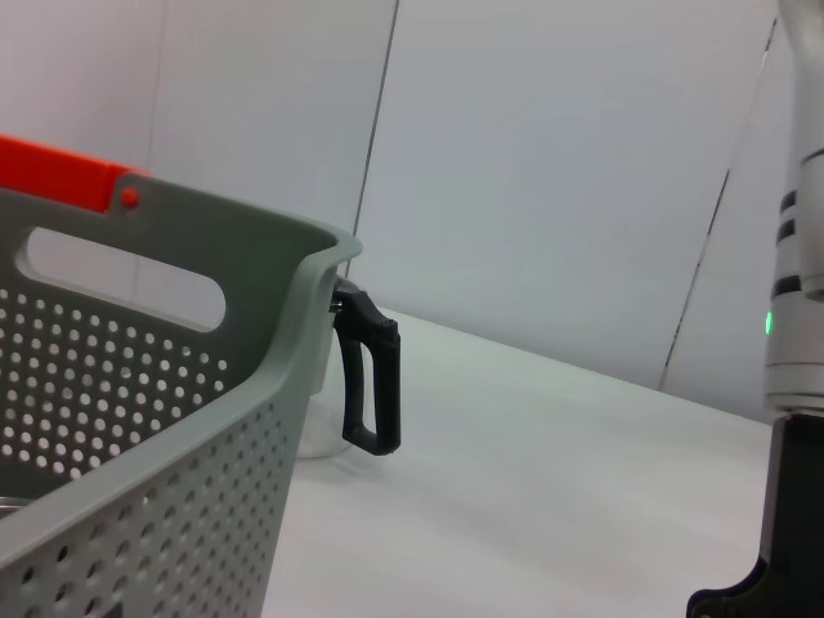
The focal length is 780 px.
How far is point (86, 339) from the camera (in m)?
0.375
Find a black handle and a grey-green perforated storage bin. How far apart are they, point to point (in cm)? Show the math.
Black handle: at (358, 321), depth ~ 50.3 cm
Grey-green perforated storage bin: at (95, 411), depth ~ 38.0 cm
Difference across the image ~ 12.6 cm
Depth difference = 50.3 - 38.0 = 12.3 cm
Straight-line distance = sqrt(difference across the image**2 + depth difference**2) = sqrt(12.6**2 + 12.3**2) = 17.6 cm
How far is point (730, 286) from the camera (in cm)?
83.1
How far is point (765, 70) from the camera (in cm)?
77.8
